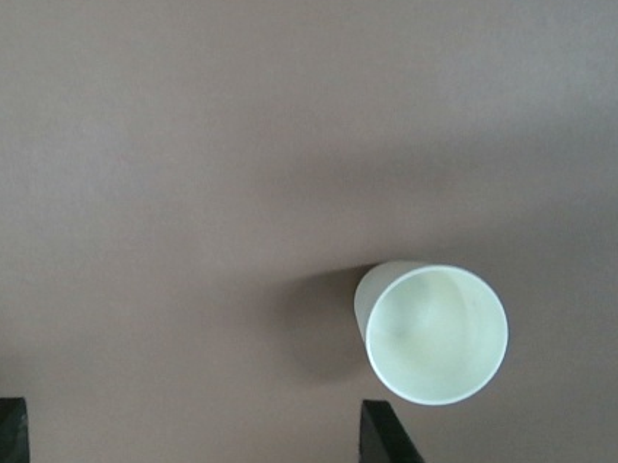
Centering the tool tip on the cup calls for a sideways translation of 147 mm right.
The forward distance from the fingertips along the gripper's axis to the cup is 217 mm.
